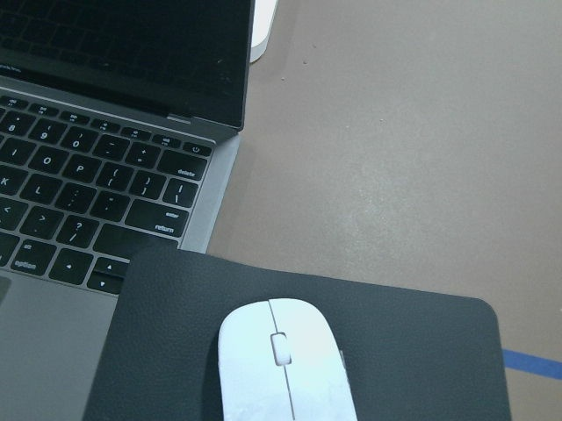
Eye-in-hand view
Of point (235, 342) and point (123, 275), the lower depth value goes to point (235, 342).
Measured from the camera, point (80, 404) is 7.1 in away.
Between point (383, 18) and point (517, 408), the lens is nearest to point (517, 408).
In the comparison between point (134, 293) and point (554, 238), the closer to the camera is point (134, 293).
